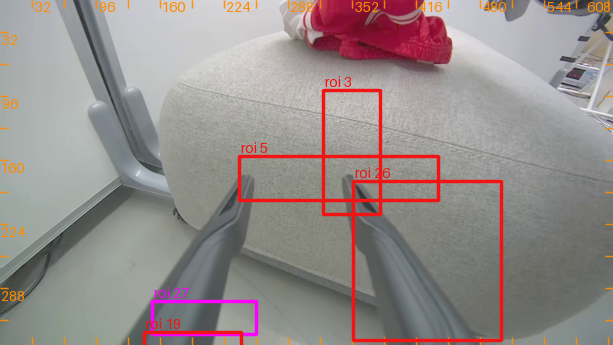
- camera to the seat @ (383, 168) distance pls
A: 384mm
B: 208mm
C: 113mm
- B: 208mm
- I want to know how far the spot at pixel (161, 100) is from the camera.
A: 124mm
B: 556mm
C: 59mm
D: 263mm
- B: 556mm
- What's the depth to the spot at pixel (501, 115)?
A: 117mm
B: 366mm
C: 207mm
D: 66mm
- C: 207mm
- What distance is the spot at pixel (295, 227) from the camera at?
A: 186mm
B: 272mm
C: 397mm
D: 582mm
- B: 272mm
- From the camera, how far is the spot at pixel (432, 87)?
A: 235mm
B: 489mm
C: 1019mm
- A: 235mm
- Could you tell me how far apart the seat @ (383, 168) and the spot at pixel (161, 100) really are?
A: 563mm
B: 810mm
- A: 563mm
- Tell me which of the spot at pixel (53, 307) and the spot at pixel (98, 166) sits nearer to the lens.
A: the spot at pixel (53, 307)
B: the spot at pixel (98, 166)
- A: the spot at pixel (53, 307)
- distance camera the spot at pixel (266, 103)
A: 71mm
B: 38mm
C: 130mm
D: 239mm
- D: 239mm
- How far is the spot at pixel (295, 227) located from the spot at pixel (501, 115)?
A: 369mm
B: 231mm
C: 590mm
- B: 231mm
